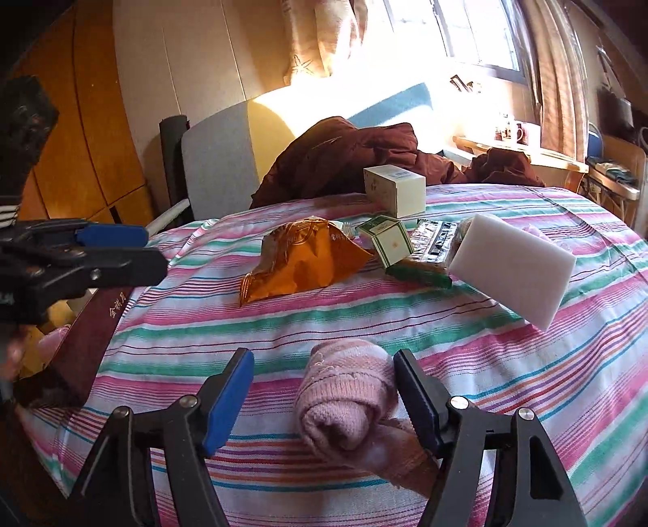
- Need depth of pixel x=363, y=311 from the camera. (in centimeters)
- 18.1 cm
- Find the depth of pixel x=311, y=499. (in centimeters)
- 8.1 cm
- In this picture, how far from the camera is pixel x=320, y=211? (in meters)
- 0.352 m
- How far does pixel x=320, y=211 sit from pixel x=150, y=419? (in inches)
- 13.1 in
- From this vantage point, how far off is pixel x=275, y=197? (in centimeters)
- 46.7 cm
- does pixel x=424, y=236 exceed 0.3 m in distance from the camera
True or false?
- False
